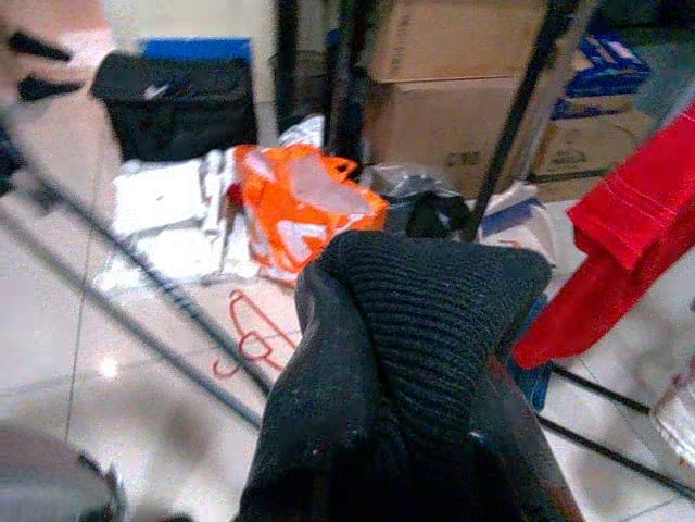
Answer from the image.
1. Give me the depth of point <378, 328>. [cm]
6.7 cm
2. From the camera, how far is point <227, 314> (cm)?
108.7 cm
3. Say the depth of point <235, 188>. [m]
1.273 m
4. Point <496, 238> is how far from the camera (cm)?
128.5 cm
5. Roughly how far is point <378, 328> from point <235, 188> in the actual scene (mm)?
1267 mm
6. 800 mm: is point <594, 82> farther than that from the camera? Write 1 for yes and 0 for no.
1
